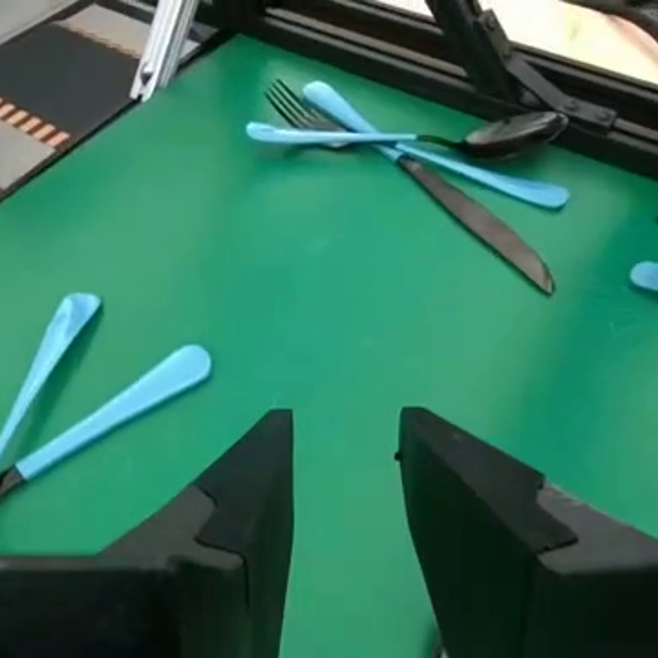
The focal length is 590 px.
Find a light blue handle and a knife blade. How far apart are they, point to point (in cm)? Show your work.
Light blue handle: pixel (181, 371), depth ≈ 29.0 cm
Knife blade: pixel (470, 212), depth ≈ 35.2 cm
Difference in the image plane ≈ 18.5 cm
Depth difference = 35.2 - 29.0 = 6.2 cm
Total distance = sqrt(difference in the image plane^2 + depth difference^2) = sqrt(18.5^2 + 6.2^2) = 19.5 cm
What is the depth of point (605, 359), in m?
0.294
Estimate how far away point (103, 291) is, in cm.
32.9
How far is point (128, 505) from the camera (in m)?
0.258
